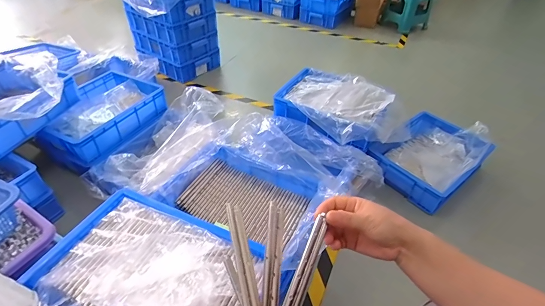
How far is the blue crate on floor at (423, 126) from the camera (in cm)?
115.6
